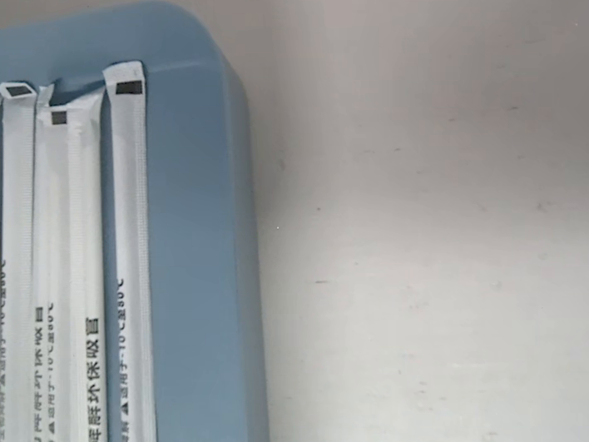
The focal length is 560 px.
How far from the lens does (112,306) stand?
0.205 meters

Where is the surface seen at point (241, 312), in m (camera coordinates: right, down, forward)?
(-0.018, 0.027, 0.185)

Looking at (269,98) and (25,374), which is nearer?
(269,98)

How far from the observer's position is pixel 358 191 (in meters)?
0.188

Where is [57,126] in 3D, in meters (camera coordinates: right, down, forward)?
(-0.091, -0.034, 0.204)

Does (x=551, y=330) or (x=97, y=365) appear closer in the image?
(x=551, y=330)

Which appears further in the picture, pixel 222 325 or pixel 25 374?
pixel 25 374

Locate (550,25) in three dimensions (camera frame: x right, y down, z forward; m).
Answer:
(0.077, -0.056, 0.175)

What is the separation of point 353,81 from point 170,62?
2.55 inches

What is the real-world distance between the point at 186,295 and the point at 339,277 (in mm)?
53

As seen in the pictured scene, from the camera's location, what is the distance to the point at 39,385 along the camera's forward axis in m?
0.209

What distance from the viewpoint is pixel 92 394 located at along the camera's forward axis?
0.670ft

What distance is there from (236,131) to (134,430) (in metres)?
0.107

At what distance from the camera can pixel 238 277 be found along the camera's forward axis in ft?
0.598

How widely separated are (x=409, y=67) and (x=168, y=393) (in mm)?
132

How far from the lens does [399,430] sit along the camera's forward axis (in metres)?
0.188

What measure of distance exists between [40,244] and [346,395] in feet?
0.407

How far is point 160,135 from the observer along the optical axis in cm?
19.7

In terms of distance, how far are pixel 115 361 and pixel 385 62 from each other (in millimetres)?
138

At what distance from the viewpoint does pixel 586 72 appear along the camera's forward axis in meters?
0.174

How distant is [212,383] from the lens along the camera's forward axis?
0.634 ft
